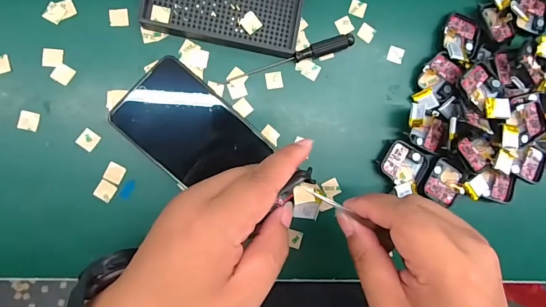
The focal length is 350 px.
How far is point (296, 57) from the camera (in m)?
0.32
